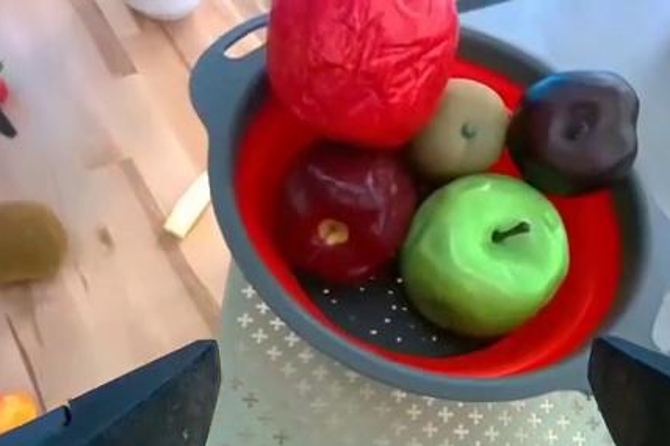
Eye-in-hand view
Input: Suppose the image were accidentally flipped left-to-right. On which side of centre would the red colander at (623, 249) then be, left or right?
Output: left
Input: If x were measured rightward from the left edge, which of the dark plum at (583, 129) and the image centre would have the higher x, the centre or the object?
Output: the object
Input: Which of the big crinkly red fruit at (360, 63) or the dark plum at (583, 129) could be slid left, as the camera sees it, without getting any closer to the other?
Output: the big crinkly red fruit
Input: To push the dark red apple at (346, 212) closer to the red colander at (623, 249), which way in the camera image should the gripper shove it, right or left?
Output: right
Input: Which of the big crinkly red fruit at (360, 63) or the green apple at (484, 255) does not have the other one to its left, from the camera's view?
Output: the big crinkly red fruit
Input: Which border of the frame, right or left, lies nearest the green apple at (484, 255)?
Output: right
